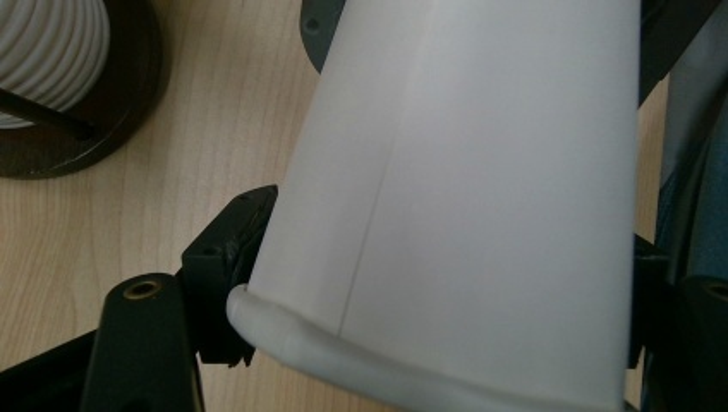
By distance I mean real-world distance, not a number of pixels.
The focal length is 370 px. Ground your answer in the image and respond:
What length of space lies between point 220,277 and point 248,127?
0.10m

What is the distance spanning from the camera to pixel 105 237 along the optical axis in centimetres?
15.6

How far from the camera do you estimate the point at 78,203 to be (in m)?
0.16

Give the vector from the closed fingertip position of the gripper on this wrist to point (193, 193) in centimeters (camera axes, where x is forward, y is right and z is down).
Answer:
(4.9, -8.3, -0.7)

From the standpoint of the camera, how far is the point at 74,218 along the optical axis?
6.13 inches

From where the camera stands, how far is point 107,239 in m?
0.16

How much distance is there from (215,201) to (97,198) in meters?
0.05

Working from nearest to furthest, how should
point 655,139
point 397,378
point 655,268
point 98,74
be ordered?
point 397,378
point 655,268
point 98,74
point 655,139

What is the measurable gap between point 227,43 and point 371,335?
0.509 feet

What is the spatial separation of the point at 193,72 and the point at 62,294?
0.11m

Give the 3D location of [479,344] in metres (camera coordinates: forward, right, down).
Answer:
(0.053, 0.017, 0.020)

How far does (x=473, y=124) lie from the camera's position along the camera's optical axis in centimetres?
6.0

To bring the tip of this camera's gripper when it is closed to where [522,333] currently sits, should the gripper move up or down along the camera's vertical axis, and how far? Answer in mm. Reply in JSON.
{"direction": "down", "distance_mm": 16}

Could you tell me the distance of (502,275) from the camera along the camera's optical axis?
0.06m

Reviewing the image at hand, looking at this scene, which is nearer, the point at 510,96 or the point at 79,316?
the point at 510,96

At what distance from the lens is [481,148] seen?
5.9 centimetres

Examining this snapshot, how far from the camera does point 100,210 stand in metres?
0.16

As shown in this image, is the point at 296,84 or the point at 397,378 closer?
the point at 397,378

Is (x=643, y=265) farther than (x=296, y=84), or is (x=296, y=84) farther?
(x=296, y=84)

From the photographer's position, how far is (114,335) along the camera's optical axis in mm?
60

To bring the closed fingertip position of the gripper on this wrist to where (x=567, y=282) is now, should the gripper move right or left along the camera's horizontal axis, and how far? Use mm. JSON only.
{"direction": "right", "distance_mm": 21}

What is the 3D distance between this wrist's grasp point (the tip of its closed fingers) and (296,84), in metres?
0.09

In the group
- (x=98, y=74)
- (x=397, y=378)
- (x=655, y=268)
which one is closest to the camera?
(x=397, y=378)

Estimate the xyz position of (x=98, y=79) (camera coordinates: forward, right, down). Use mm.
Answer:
(148, -106, -51)

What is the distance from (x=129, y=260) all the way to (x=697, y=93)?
0.882 ft

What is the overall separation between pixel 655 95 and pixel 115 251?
0.846 ft

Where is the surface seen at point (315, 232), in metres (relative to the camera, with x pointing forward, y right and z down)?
(0.065, -0.009, 0.005)
